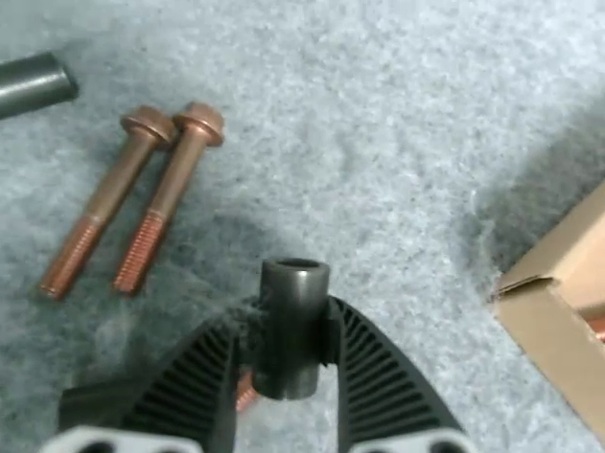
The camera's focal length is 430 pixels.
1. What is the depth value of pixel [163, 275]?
Pixel [163, 275] sits about 15 cm away.
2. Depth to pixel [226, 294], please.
Roughly 15 cm from the viewpoint.
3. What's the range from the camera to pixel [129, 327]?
Approximately 14 cm.
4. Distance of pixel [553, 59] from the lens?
The camera is 22 cm from pixel [553, 59].
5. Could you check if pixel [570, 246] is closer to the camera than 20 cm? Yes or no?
Yes
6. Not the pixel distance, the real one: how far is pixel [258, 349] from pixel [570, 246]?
Straight line: 11 cm.
